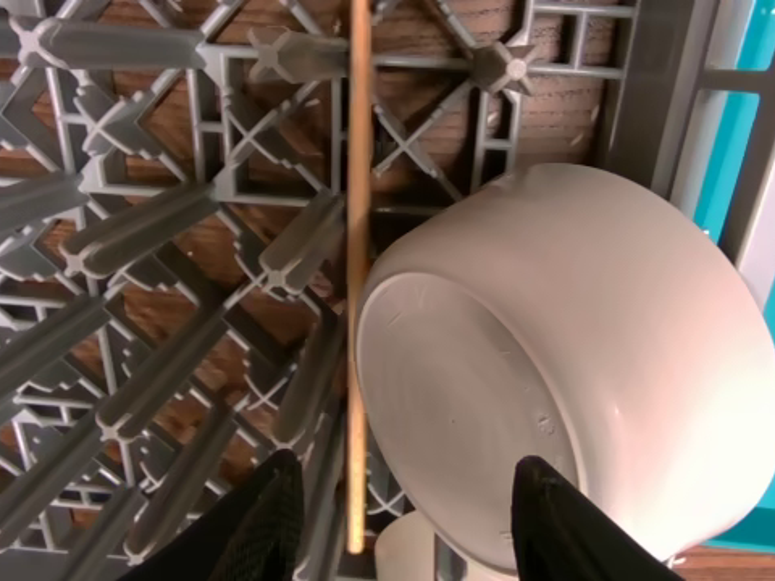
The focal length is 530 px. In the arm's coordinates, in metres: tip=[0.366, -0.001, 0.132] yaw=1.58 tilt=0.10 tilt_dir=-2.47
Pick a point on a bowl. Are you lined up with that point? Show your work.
Bowl: pixel (619, 372)
Going straight down, the gripper lands at: (416, 363)
Error right in the picture ≈ 0.040 m
Error up in the picture ≈ 0.017 m
Picture right, in the arm's axes = (cos(yaw), sin(yaw)) = (cos(1.58), sin(1.58)) = (-0.009, 1.000)
Picture up, in the arm's axes = (-sin(yaw), cos(yaw)) = (-1.000, -0.009)
Move = error right · picture right + error up · picture up = 0.040 · (-0.009, 1.000) + 0.017 · (-1.000, -0.009) = (-0.017, 0.040) m
Goal = tip + move = (0.366, -0.001) + (-0.017, 0.040) = (0.349, 0.039) m
Length of the move = √((-0.017)² + 0.040²) = 0.043 m
Lined up (within 0.02 m)? 0.043 ≥ 0.02, so no
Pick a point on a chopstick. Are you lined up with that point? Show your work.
Chopstick: pixel (357, 242)
Going straight down, the gripper lands at: (416, 363)
Error right in the picture ≈ -0.025 m
Error up in the picture ≈ 0.011 m
Picture right, in the arm's axes = (cos(yaw), sin(yaw)) = (cos(1.58), sin(1.58)) = (-0.009, 1.000)
Picture up, in the arm's axes = (-sin(yaw), cos(yaw)) = (-1.000, -0.009)
Move = error right · picture right + error up · picture up = -0.025 · (-0.009, 1.000) + 0.011 · (-1.000, -0.009) = (-0.011, -0.025) m
Goal = tip + move = (0.366, -0.001) + (-0.011, -0.025) = (0.355, -0.026) m
Length of the move = √((-0.011)² + (-0.025)²) = 0.027 m
Lined up (within 0.02 m)? 0.027 ≥ 0.02, so no
